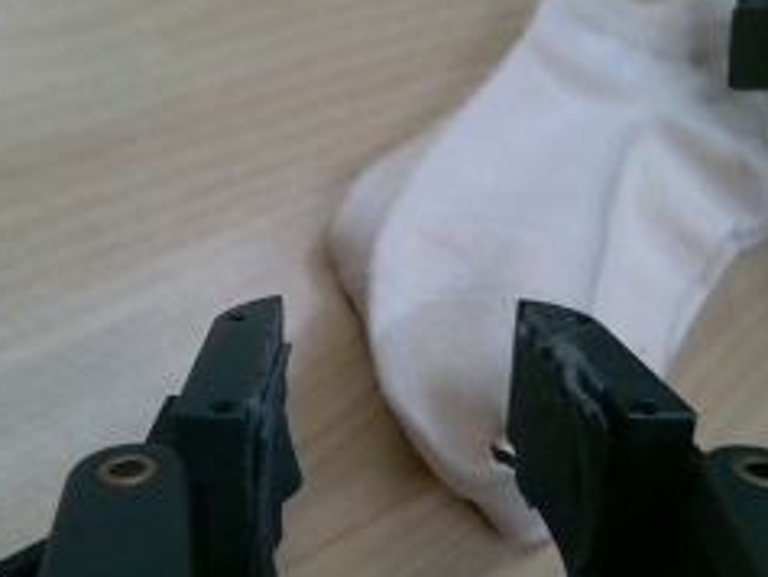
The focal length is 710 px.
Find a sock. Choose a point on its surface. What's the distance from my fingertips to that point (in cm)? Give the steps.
Where the fingertips would meet: at (390, 393), depth ~ 11.4 cm
Sock: at (549, 264), depth ~ 15.0 cm
Ahead = object depth - fingertip depth = 15.0 - 11.4 = 3.6 cm
Right of the fingertips ~ 3.7 cm
Down from the fingertips ~ -2.5 cm
Total distance = sqrt(ahead**2 + right**2 + down**2) = sqrt(3.6**2 + 3.7**2 + (-2.5)**2) = 5.7 cm
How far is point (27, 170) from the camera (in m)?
0.127
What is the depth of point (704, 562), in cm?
6.8
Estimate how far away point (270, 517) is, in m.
0.084
